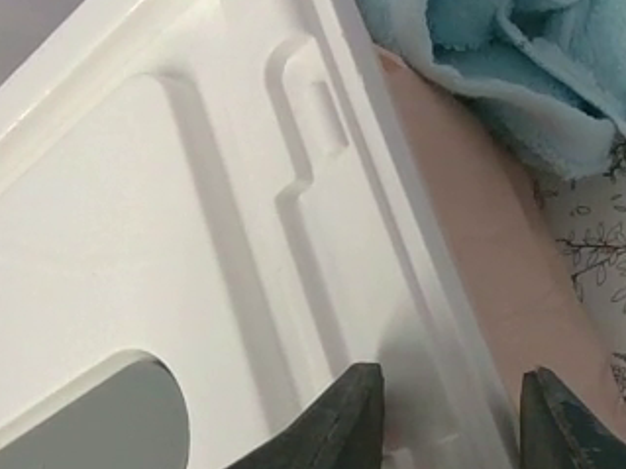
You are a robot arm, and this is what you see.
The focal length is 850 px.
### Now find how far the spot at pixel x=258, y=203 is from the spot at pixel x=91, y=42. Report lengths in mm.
Somewhere around 64 millimeters.

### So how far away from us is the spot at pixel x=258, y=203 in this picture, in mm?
The camera is 172 millimeters from the spot at pixel x=258, y=203.

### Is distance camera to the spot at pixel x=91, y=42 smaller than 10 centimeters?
no

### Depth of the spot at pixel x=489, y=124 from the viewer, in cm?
The spot at pixel x=489, y=124 sits about 27.7 centimeters away.

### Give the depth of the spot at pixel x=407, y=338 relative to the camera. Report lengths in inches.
It's about 5.7 inches away.

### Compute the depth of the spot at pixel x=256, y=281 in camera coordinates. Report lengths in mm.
Depth: 173 millimeters.

